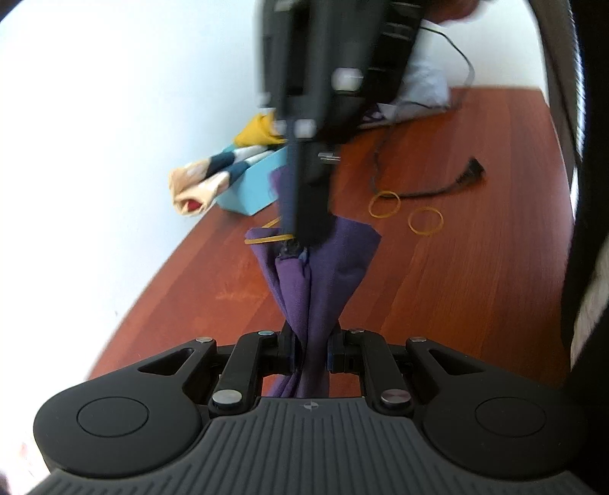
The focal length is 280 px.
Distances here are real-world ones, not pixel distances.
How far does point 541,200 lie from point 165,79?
69.2 centimetres

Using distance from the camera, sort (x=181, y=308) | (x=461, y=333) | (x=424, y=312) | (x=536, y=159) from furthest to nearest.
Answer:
1. (x=181, y=308)
2. (x=536, y=159)
3. (x=424, y=312)
4. (x=461, y=333)

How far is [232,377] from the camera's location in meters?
0.070

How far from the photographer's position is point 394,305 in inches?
11.01

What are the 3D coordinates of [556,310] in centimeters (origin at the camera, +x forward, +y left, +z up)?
(19.2, -22.6, -5.7)

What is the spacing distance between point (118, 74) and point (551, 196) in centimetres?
74.5

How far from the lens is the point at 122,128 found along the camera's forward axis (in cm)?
43.7

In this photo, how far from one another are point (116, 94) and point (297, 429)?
61.8 cm

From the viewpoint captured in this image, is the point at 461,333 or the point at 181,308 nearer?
the point at 461,333

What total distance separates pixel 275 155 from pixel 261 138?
0.163 feet

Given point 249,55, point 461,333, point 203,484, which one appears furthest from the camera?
point 249,55

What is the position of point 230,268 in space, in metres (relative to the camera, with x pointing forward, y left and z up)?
(0.439, 0.128, -0.029)

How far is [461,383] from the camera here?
62mm

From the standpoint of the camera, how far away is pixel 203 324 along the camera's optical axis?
38.1 centimetres

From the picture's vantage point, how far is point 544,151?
31.3 centimetres

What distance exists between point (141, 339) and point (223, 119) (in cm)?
49.7

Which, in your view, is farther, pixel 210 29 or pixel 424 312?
pixel 210 29

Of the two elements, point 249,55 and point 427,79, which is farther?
point 249,55

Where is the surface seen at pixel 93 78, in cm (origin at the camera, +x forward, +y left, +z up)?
(35.5, 41.7, 32.5)

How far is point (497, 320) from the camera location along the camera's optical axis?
0.720 feet

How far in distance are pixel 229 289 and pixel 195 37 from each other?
22.23 inches

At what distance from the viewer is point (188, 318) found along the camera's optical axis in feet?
1.321

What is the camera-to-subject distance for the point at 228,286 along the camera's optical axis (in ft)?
1.344
